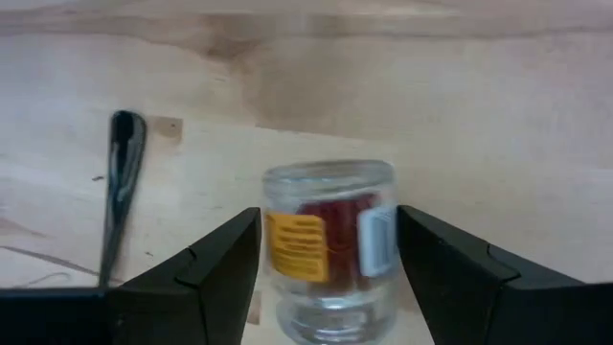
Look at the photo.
Give the distance from the end effector fingertips to the orange label. I need it in centimeters. Number only. Answer: 3.1
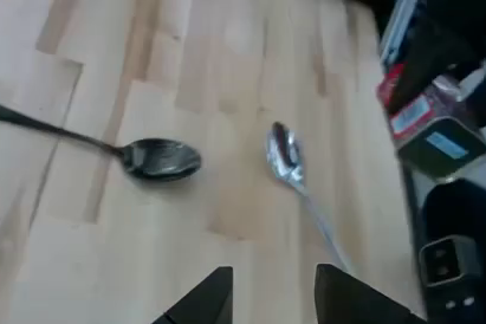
Give the distance from the end effector fingertips to the barcode label seen at <412, 114>. I need it in centimeters. Number only. Answer: 24.1
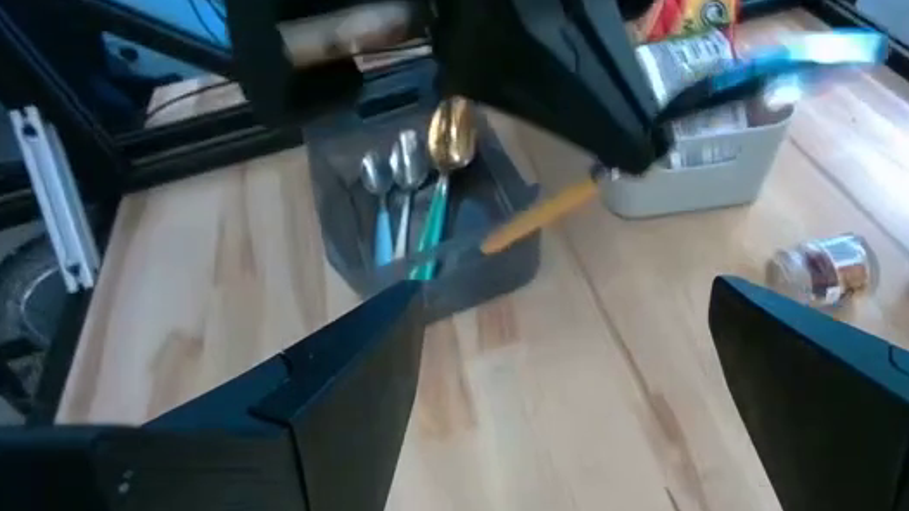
Give the distance from the end effector fingertips to the utensil seen at <412, 166>. I need it in centimeters. Number only. Answer: 38.4
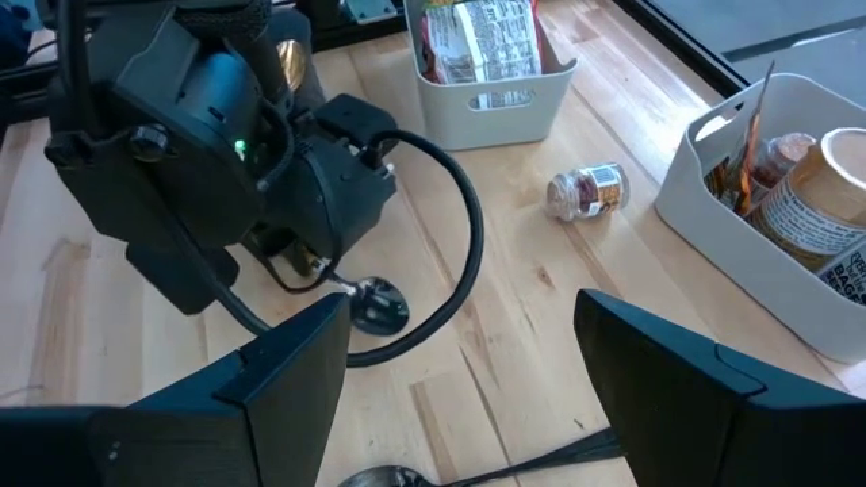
Give the distance from the end effector fingertips to the small jar seen at <587, 191>. I need it in centimeters. Number only. Answer: 27.2
